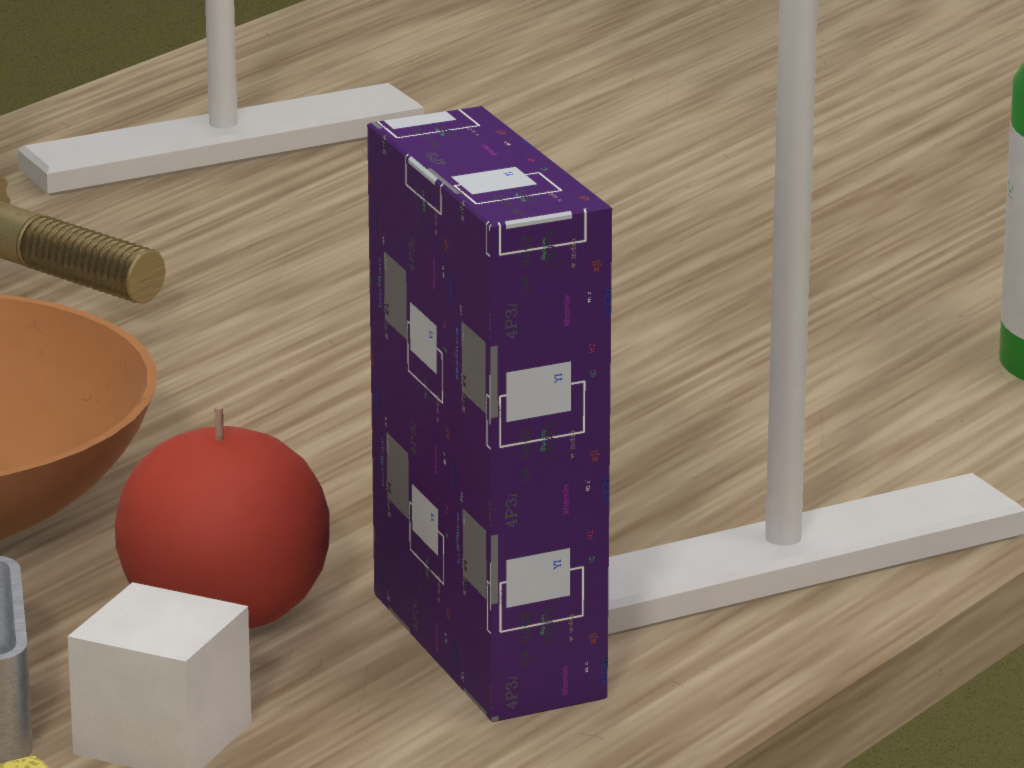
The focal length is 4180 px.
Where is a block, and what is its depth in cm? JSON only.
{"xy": [159, 679], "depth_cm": 116.3}
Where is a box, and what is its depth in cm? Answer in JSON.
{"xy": [491, 408], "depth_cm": 116.3}
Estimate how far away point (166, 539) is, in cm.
122.5
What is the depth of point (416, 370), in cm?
121.2
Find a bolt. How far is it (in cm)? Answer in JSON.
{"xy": [78, 253], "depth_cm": 146.0}
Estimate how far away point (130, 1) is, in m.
4.217
